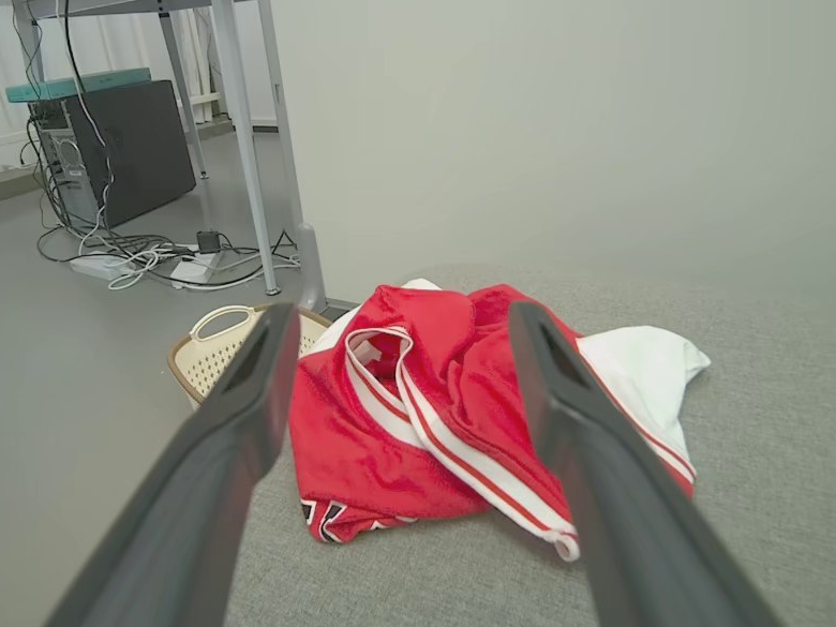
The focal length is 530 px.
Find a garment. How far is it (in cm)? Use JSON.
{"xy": [414, 452], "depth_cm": 25.8}
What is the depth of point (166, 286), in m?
1.36
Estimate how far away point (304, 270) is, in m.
1.05
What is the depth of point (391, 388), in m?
0.29
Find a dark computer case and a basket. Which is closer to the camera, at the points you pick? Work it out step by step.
Dark computer case: pixel (133, 109), depth ~ 176.8 cm
Basket: pixel (199, 356), depth ~ 84.6 cm
Compare the depths: 84.6 < 176.8
Closer to the camera: basket
